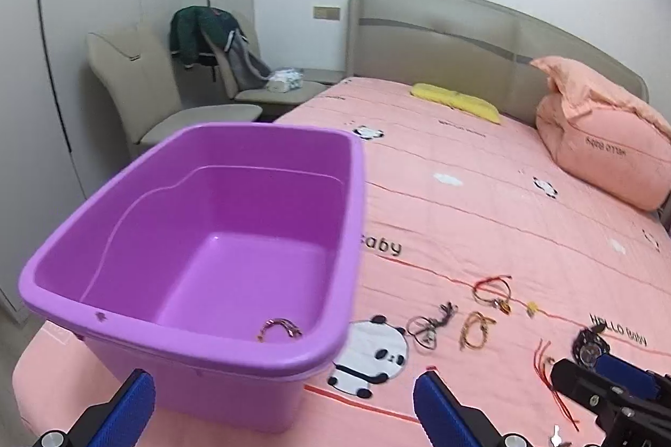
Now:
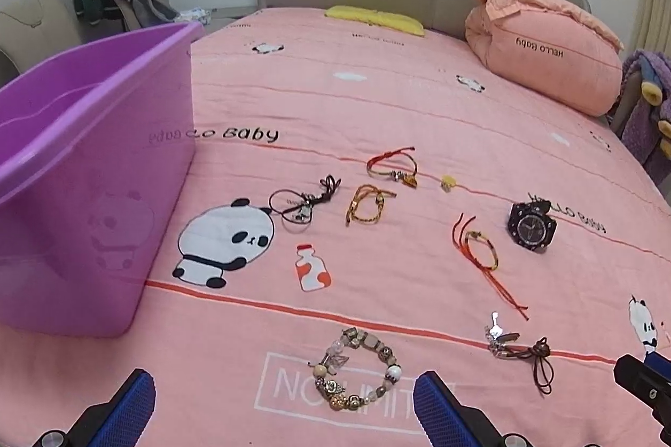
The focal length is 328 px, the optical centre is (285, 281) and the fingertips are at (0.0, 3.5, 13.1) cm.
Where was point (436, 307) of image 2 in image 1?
[519, 423]
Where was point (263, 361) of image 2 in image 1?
out of view
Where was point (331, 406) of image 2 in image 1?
out of view
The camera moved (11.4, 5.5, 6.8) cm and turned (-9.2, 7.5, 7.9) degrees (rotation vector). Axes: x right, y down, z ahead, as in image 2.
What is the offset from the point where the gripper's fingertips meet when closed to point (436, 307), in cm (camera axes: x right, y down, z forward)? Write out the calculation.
In image 1: (519, 423)
Lens distortion: too large to triangulate
Depth ≈ 27.1 cm
Right of the camera ≈ 13.5 cm
Down from the camera ≈ 2.3 cm
From the fingertips = (right, down, depth) − fingertips = (13.5, 2.3, 27.1) − (0.0, 3.5, 13.1) = (13.5, -1.2, 14.0) cm
Would closing now pinch that exact spot? no
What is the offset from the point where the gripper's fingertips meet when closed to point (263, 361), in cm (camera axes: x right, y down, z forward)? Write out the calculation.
In image 1: out of view, so can't triangulate
Depth ≈ 24.4 cm
Right of the camera ≈ -1.7 cm
Down from the camera ≈ 6.1 cm
From the fingertips = (right, down, depth) − fingertips = (-1.7, 6.1, 24.4) − (0.0, 3.5, 13.1) = (-1.7, 2.6, 11.3) cm
Would closing now pinch that exact spot? no
